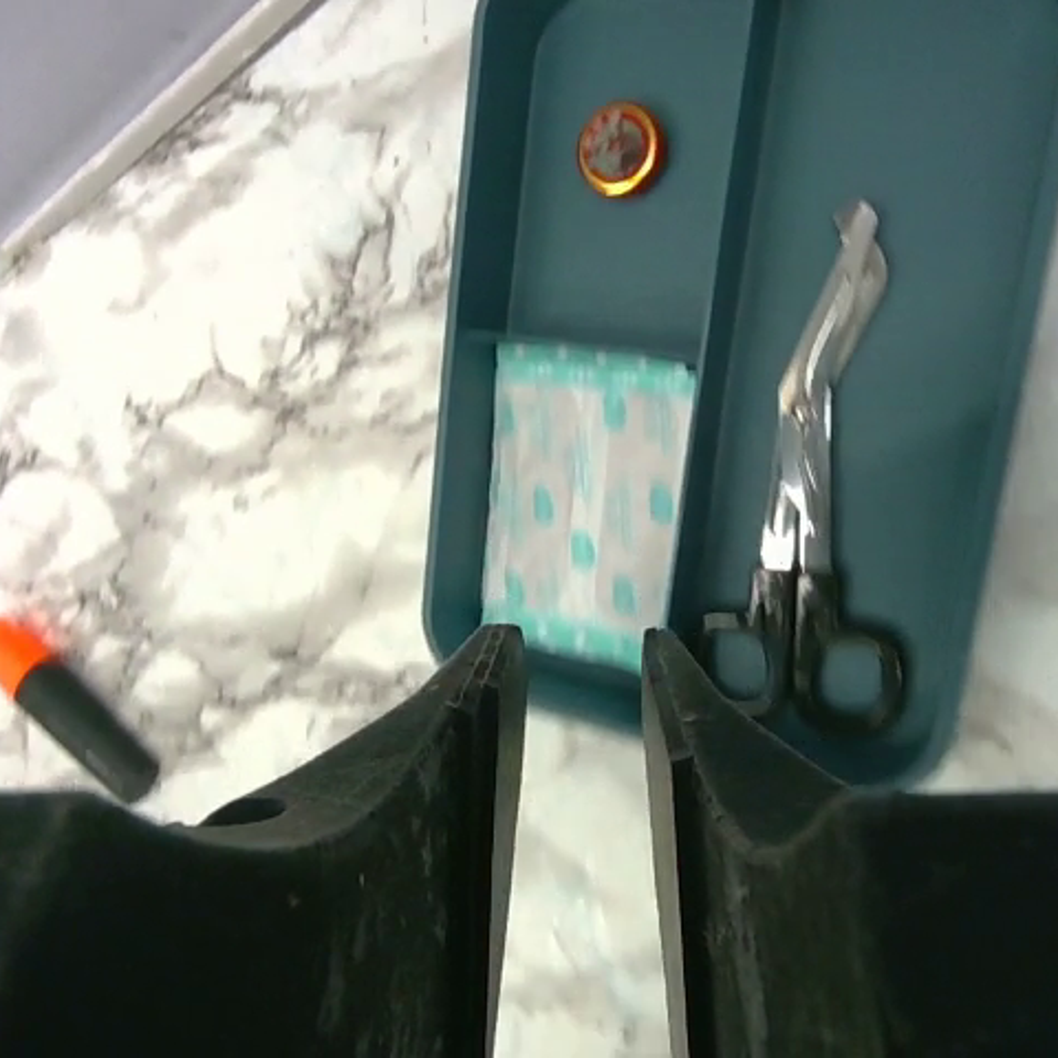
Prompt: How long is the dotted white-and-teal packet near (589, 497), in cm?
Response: My estimate is 9.5cm.

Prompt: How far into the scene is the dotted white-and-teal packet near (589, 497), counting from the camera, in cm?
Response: Roughly 26.7cm.

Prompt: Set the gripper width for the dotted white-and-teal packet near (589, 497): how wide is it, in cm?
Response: Somewhere near 6.2cm.

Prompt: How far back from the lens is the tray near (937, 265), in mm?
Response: It's about 223mm away.

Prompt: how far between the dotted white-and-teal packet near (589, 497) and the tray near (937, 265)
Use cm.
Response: I'd say 11.7cm.

